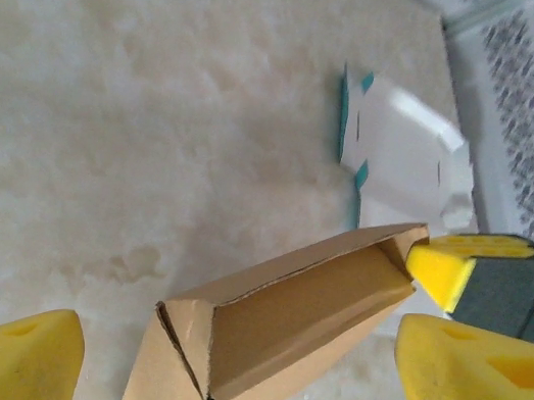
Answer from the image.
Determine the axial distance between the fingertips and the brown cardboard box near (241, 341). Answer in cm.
6.4
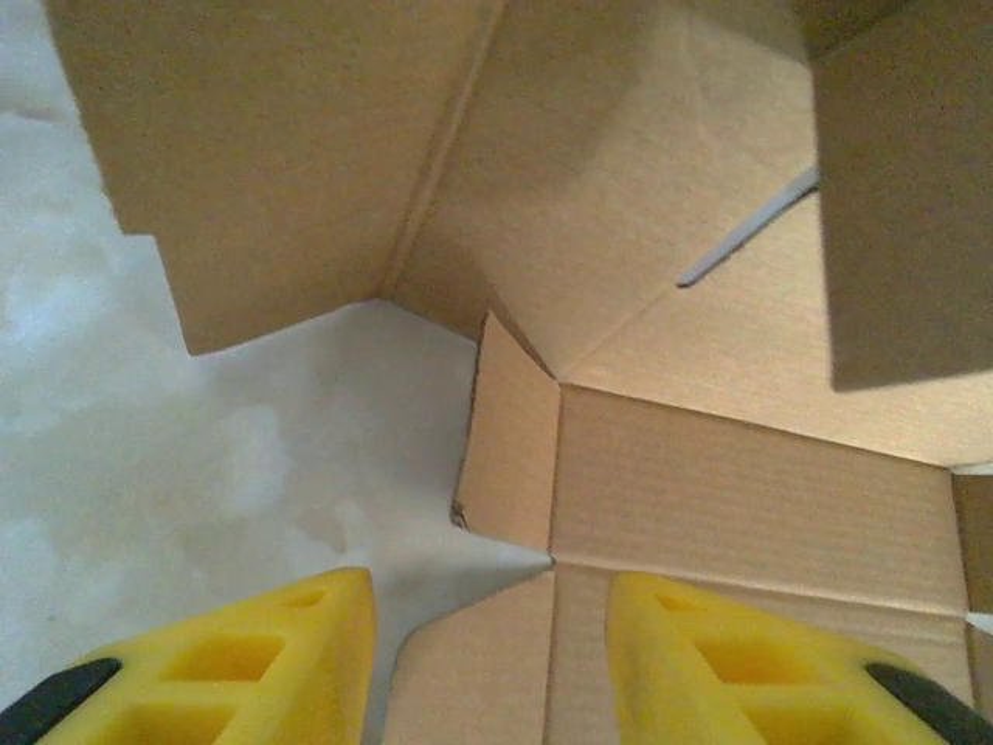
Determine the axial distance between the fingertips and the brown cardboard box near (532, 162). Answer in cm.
4.0
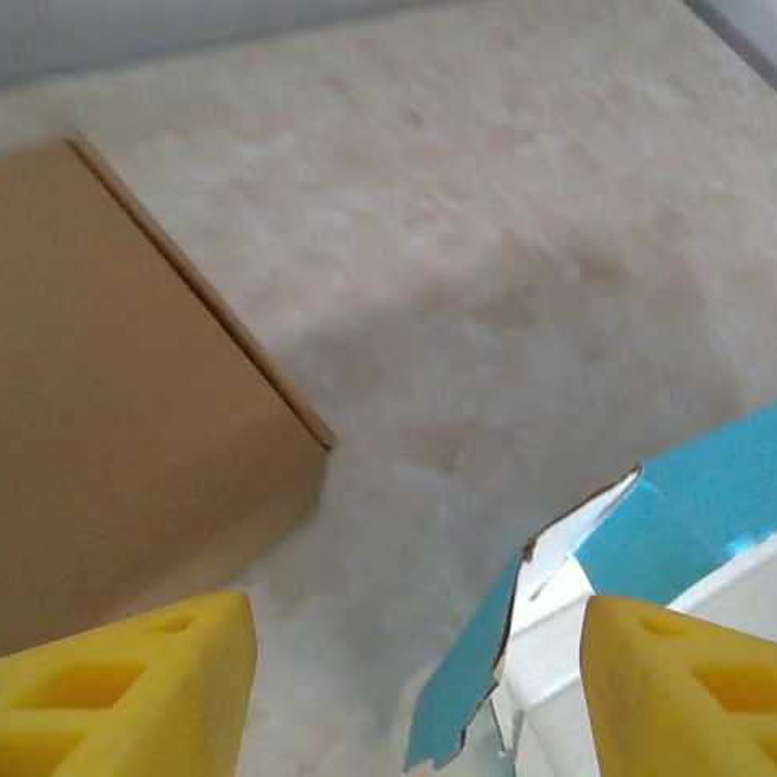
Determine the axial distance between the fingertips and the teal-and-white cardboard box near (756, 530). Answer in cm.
3.4
